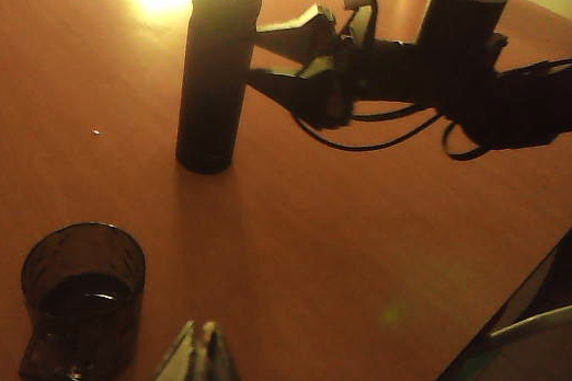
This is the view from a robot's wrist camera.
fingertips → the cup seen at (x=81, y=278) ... 12.6 inches
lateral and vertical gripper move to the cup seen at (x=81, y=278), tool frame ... left 4.8 inches, down 7.9 inches
